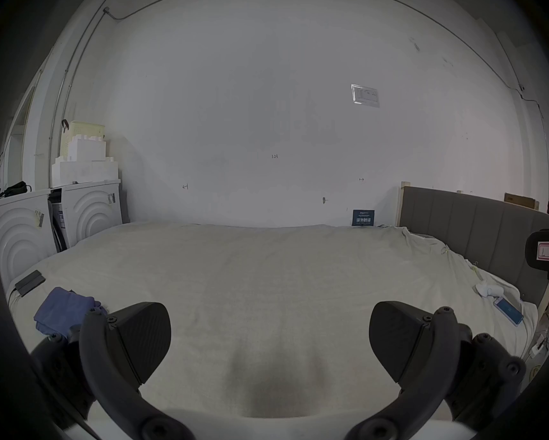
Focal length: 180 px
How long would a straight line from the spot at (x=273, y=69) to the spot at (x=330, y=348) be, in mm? Approximately 1484 millimeters.
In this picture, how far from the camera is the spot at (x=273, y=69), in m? Close to 0.983 meters.
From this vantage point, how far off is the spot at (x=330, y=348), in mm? Its depth is about 296 millimeters.
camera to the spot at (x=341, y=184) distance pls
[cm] 117.0 centimeters.
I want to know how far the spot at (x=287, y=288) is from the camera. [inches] It's 19.7 inches away.
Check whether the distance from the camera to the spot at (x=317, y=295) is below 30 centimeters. No.
